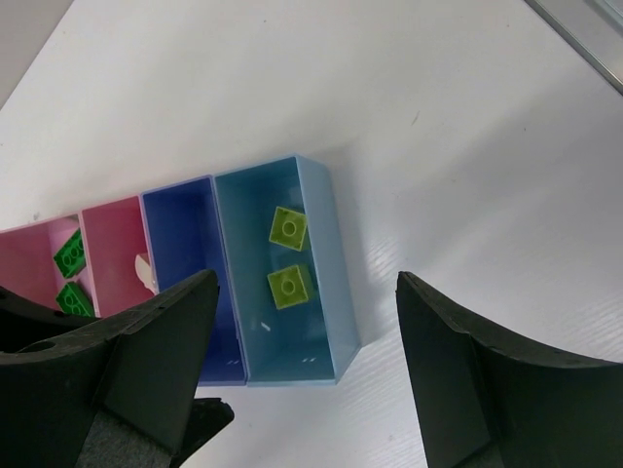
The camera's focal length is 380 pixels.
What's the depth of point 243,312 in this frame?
Roughly 30.2 cm.
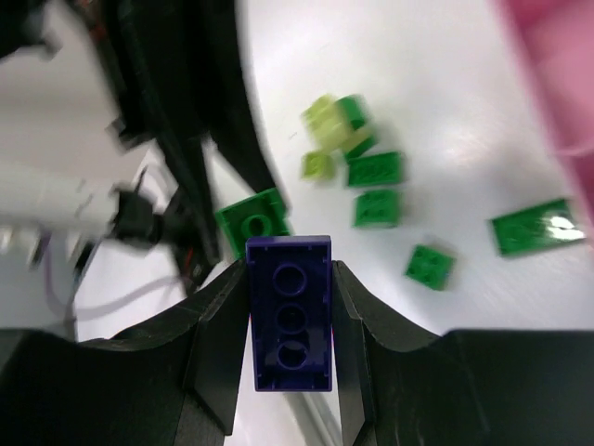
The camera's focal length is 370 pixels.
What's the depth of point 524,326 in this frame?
Roughly 27.2 cm.
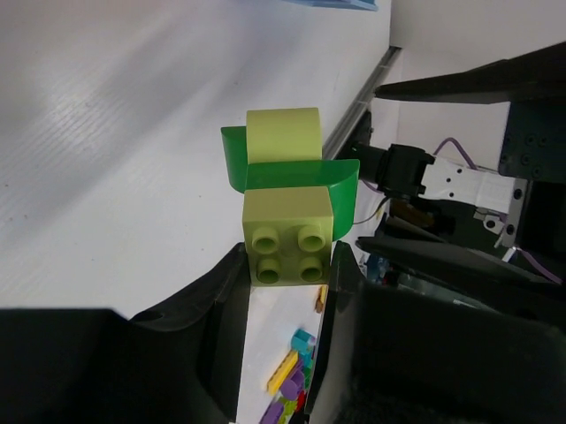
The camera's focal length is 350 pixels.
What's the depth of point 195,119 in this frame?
Roughly 28.2 cm.
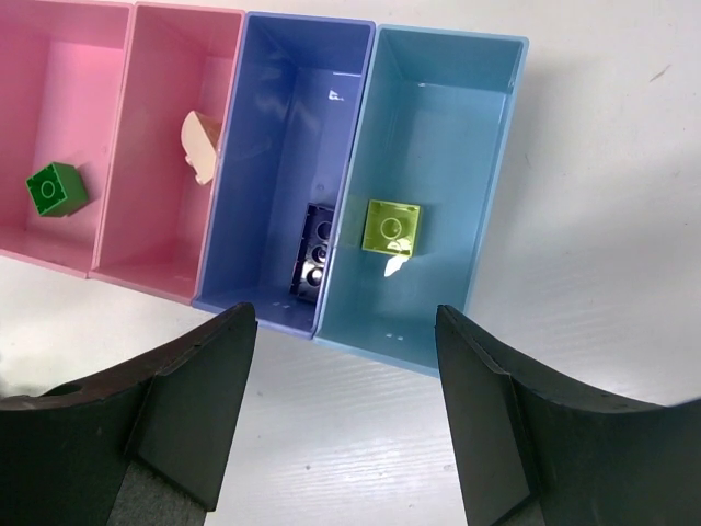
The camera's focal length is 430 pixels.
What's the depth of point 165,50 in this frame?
Roughly 27.6 cm.
